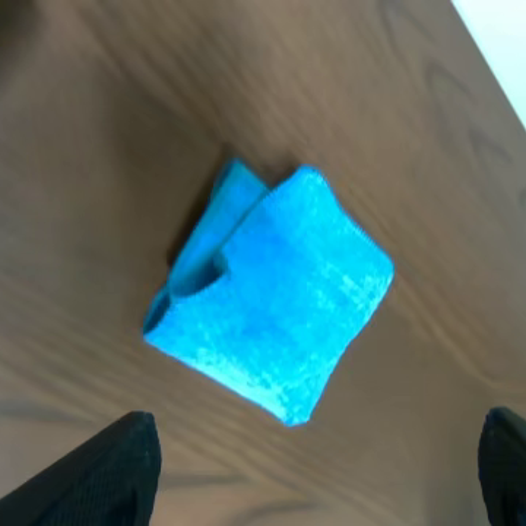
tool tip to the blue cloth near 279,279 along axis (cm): 19.8
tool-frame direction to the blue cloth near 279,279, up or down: down
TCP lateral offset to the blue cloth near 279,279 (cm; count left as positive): +1.9
